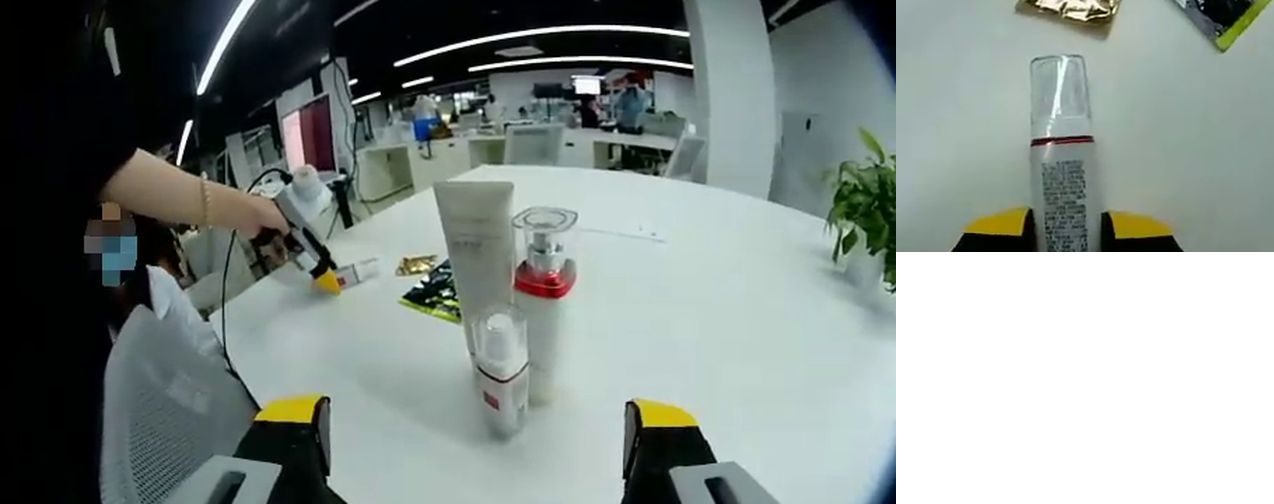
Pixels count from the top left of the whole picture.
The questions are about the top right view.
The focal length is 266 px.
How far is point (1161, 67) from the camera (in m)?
0.152
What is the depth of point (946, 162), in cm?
13.8
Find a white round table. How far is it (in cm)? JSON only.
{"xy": [906, 104], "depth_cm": 15.1}
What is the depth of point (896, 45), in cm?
16.8
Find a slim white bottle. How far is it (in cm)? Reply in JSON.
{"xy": [1059, 118], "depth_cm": 11.5}
